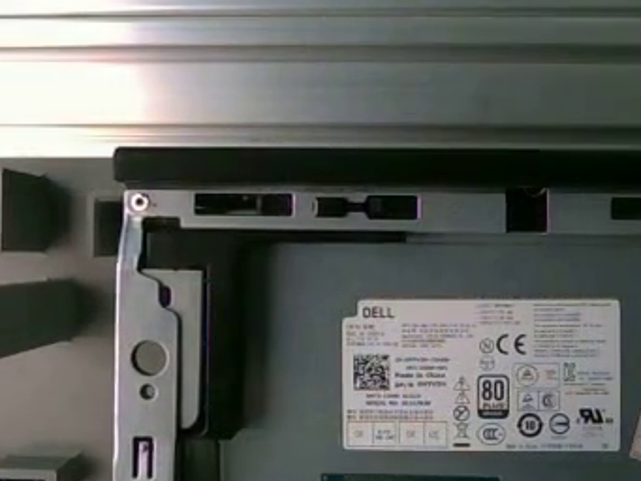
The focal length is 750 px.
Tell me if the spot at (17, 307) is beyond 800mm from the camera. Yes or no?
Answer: no
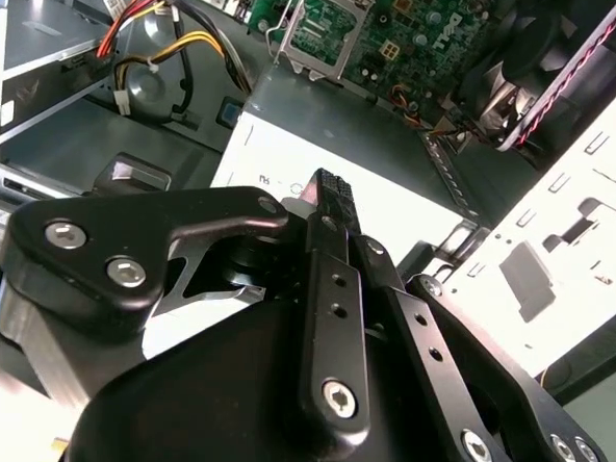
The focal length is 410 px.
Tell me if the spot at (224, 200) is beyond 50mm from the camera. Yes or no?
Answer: yes
